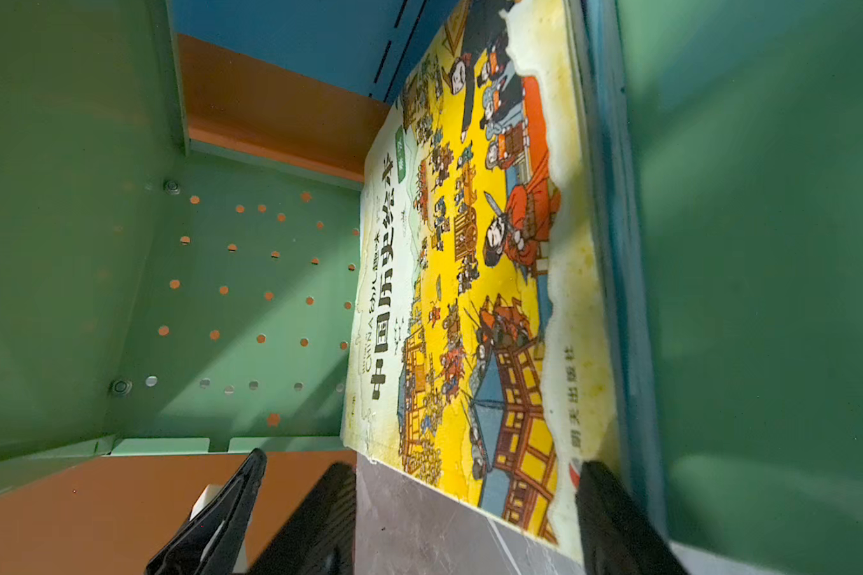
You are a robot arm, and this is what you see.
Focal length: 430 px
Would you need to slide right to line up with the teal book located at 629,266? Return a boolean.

True

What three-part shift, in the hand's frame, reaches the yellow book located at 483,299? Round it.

1 centimeter right, 0 centimeters up, 6 centimeters forward

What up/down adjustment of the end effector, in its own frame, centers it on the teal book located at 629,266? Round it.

4 centimeters up

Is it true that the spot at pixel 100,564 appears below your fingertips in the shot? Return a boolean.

True

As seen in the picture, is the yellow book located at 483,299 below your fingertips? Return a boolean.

False

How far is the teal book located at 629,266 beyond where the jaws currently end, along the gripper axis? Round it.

About 3 centimeters

